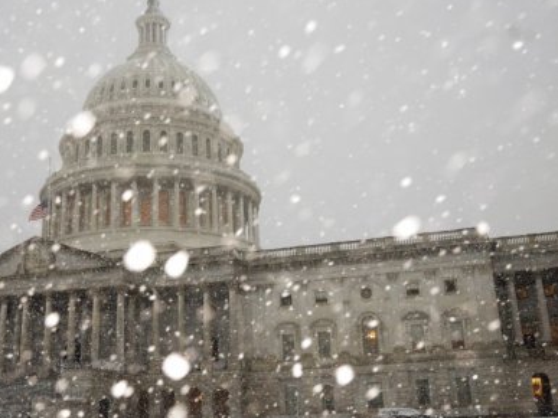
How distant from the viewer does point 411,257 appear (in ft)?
175

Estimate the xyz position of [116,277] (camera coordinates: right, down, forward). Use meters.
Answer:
(-13.04, 5.48, 54.25)

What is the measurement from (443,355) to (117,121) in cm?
4630

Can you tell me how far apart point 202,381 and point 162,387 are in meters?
3.40

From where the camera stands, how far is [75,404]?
45.2 meters

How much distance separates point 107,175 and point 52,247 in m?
18.1

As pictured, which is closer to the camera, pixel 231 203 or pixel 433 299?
pixel 433 299

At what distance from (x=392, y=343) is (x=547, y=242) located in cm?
1394

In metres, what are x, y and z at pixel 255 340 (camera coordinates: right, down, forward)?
(-1.85, 10.45, 54.39)

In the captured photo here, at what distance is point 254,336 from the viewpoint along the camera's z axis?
54.5 meters

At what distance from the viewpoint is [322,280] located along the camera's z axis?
5458 cm

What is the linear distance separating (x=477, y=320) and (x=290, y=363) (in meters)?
14.2

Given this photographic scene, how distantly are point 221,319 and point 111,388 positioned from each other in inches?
420

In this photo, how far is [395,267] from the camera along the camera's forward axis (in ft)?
175

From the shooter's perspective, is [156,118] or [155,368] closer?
[155,368]

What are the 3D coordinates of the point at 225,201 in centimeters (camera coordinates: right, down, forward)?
(-603, -90, 7702)

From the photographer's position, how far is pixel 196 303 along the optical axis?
56.6 m

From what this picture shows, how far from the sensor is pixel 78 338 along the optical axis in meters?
55.2

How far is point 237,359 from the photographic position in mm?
52245

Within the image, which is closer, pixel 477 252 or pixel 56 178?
pixel 477 252

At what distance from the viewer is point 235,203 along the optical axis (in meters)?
78.5
